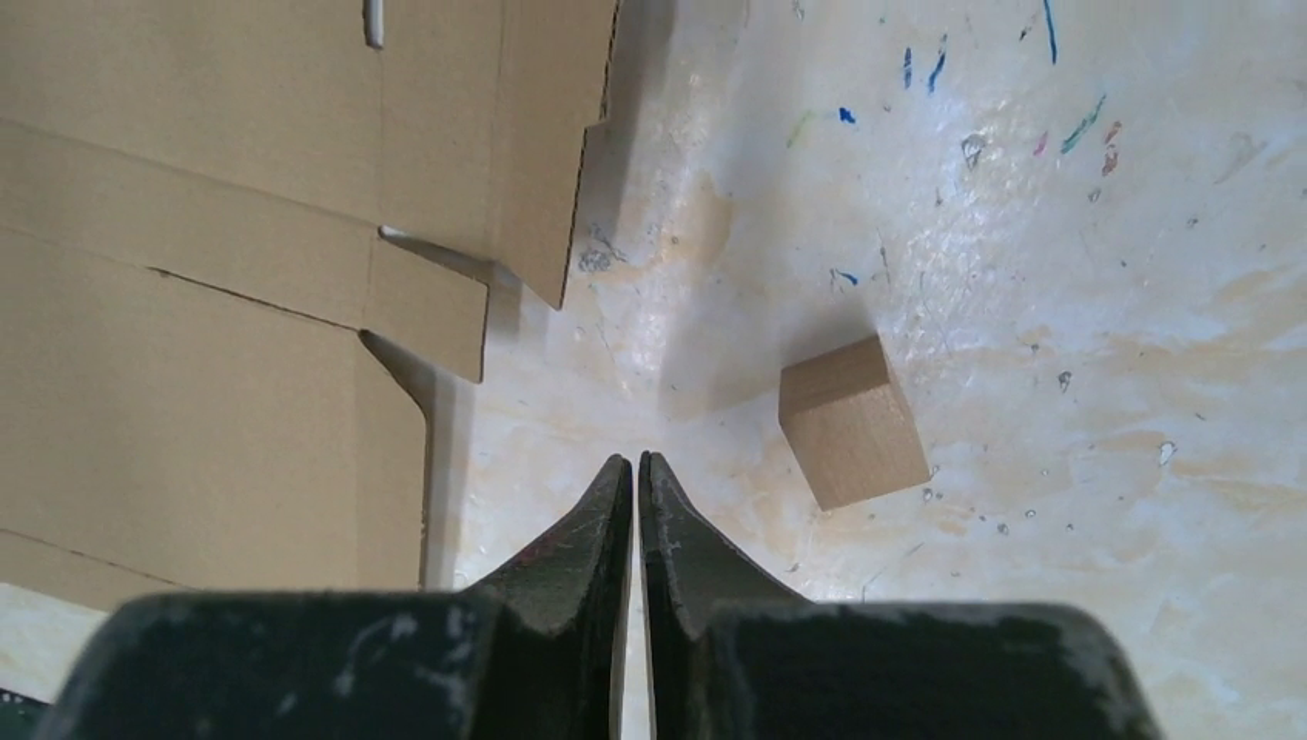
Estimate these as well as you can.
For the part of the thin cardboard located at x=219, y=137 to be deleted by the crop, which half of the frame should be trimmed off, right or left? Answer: Left
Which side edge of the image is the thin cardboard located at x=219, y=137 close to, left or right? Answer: Left
